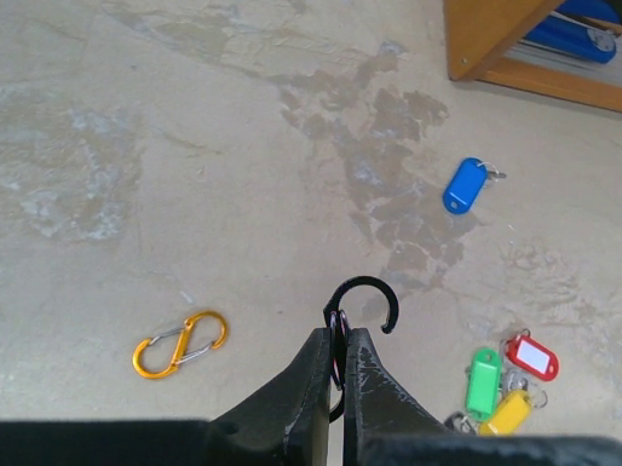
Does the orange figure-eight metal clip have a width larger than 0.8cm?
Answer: yes
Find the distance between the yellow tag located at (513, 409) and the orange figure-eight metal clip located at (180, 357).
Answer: 22.1cm
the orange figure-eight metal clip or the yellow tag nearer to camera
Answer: the orange figure-eight metal clip
